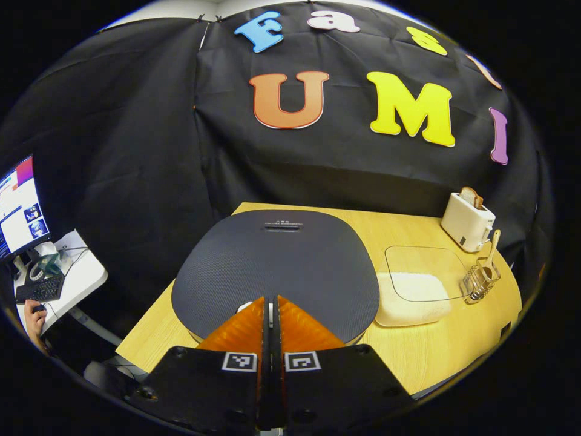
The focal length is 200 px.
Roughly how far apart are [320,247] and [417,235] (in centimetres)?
51.6

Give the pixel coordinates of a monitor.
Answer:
(13, 209)

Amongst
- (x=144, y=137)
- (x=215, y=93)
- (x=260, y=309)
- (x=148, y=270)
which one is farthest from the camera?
(x=148, y=270)

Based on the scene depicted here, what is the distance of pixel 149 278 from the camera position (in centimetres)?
69.0

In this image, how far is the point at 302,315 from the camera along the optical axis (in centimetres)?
11.3

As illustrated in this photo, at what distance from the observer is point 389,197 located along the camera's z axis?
2.169ft

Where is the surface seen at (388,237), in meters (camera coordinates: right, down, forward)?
(0.308, 0.068, 0.542)

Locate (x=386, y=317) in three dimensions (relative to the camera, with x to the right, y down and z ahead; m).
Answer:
(0.170, 0.192, 0.260)

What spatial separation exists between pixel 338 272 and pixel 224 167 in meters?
0.724

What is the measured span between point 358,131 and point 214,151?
57.8 centimetres

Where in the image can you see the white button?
[243,306]

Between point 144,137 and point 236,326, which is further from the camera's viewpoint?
point 144,137

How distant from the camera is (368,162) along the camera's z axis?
608 millimetres

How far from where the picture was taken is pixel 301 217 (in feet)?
0.856

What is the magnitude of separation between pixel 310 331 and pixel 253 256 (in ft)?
0.368

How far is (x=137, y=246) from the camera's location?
0.616m

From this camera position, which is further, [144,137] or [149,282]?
[149,282]

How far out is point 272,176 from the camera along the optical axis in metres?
0.716

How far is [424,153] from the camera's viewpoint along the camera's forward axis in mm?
517

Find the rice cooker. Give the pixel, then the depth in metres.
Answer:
(278, 266), 0.178 metres

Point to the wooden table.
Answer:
[450,346]
